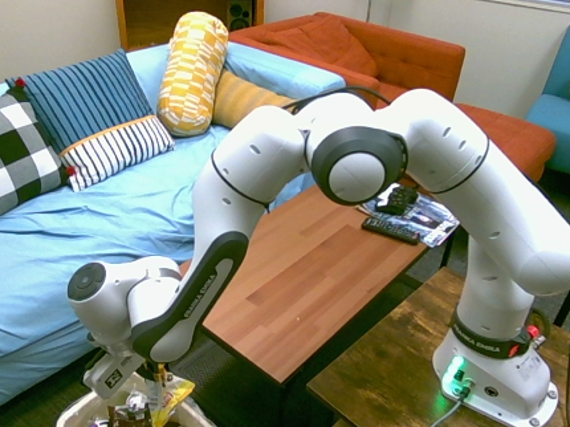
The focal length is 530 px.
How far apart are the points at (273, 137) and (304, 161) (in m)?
0.069
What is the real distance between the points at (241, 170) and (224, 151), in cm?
3.8
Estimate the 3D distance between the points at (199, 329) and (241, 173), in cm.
25.3
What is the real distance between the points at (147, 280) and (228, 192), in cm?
21.1
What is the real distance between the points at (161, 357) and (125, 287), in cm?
12.4
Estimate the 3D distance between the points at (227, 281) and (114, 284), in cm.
18.0
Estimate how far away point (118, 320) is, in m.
0.841
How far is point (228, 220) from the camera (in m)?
0.736
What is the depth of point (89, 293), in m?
0.792
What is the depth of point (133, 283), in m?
0.832
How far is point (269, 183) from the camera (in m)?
0.734
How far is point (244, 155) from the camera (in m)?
0.714
